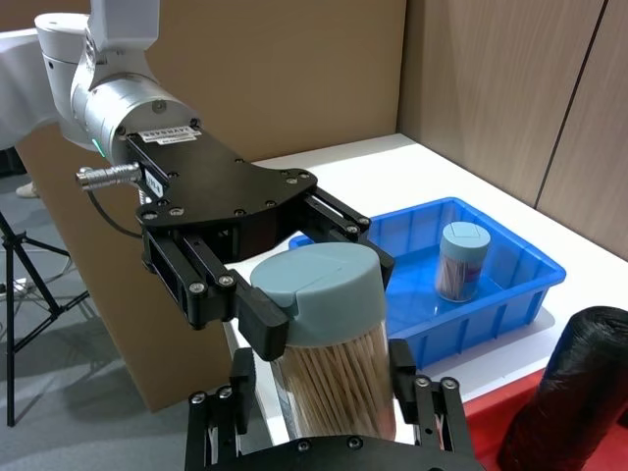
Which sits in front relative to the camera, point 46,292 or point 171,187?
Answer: Point 171,187.
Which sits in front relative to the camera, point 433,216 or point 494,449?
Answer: Point 494,449.
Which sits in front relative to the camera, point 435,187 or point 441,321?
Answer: Point 441,321.
